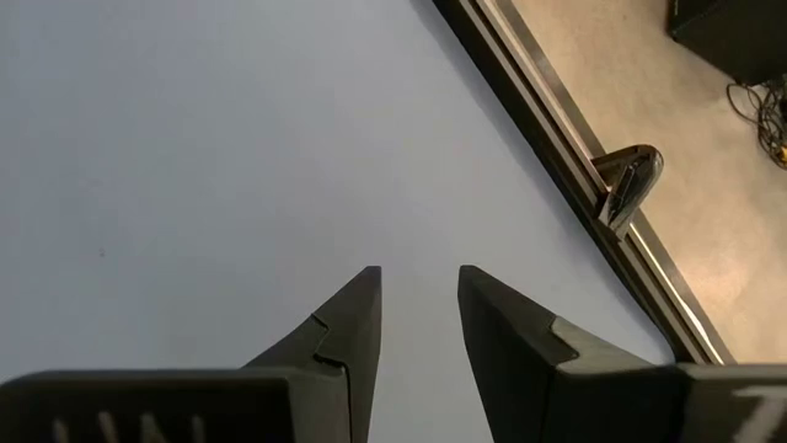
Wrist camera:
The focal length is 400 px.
Measured along the approach axis, the fingertips are short of the metal clamp at (627, 185) by 17.1 cm.
Horizontally, the metal clamp at (627, 185) is offset from the gripper to the right.
